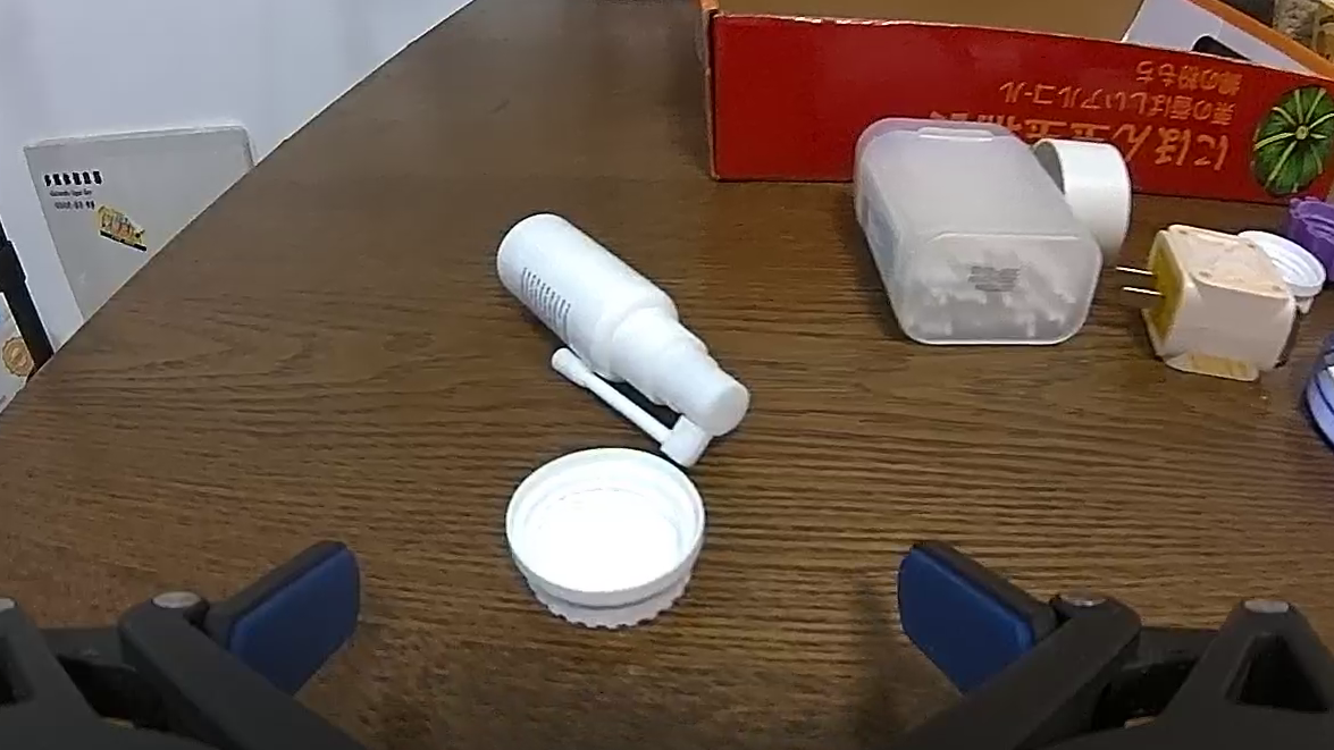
The width across the white cap @ (609, 527) works out to 40 mm.
The 3D distance between the white cap @ (609, 527) and the red cardboard box @ (822, 40) comes to 215 mm.
Relative to the camera, the white cap @ (609, 527) sits at a depth of 173 mm.
